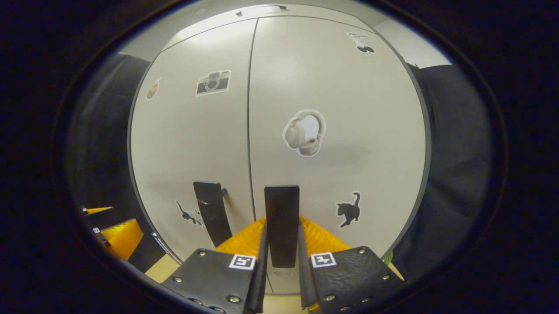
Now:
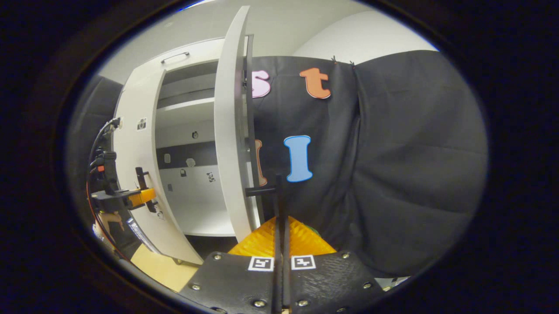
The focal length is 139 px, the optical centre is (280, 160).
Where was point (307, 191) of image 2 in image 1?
hidden
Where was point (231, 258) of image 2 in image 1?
on the gripper
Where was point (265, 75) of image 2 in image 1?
hidden
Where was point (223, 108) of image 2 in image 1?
moved
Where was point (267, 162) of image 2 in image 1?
hidden
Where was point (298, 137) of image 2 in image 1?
hidden
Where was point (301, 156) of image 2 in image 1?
hidden
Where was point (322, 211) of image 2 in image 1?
hidden
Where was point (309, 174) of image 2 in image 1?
hidden
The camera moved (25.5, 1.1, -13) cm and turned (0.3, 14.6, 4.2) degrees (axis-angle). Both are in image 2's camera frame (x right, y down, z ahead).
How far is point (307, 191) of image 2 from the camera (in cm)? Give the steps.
Same point in image 1: hidden, so can't triangulate
Estimated depth ≈ 85.3 cm
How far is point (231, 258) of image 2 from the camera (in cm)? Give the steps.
Same point in image 1: it moves with the camera, so can't triangulate
Estimated depth ≈ 6.1 cm
